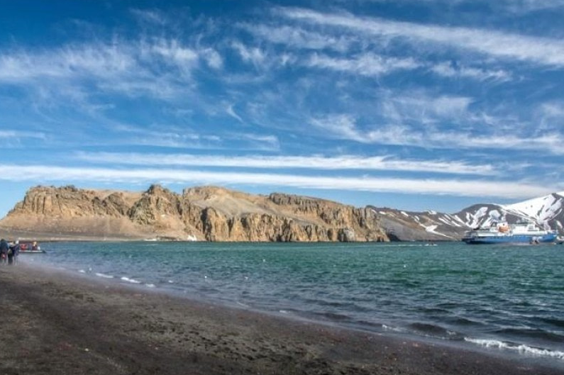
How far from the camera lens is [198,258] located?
73982 millimetres

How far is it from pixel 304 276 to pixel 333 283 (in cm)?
701

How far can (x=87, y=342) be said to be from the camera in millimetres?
12696

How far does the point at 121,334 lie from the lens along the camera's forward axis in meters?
14.1

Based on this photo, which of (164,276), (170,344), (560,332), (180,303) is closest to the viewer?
(170,344)

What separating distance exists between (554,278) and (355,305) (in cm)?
2448

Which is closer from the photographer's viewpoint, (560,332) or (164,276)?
(560,332)

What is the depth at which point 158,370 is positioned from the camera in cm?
1028

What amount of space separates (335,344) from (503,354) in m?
4.68

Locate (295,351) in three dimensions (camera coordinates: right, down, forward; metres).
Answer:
(0.36, 4.39, 13.10)

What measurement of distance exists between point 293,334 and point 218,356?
13.2 feet

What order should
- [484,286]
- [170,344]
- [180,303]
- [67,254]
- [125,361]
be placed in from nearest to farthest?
[125,361] → [170,344] → [180,303] → [484,286] → [67,254]

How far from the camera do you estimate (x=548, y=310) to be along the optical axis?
2266 cm

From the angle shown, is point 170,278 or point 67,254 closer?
point 170,278

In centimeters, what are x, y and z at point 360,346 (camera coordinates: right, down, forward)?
(226, 459, 1411)

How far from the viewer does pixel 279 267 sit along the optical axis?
53.5 meters

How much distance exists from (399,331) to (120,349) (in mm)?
9837

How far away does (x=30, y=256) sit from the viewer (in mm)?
66431

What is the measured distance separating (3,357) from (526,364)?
41.1ft

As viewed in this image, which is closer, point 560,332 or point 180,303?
point 560,332

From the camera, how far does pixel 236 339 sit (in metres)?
14.4

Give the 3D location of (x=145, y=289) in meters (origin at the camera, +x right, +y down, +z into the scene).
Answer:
(-7.98, 5.99, 28.39)

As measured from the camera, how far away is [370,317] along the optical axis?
2030 cm
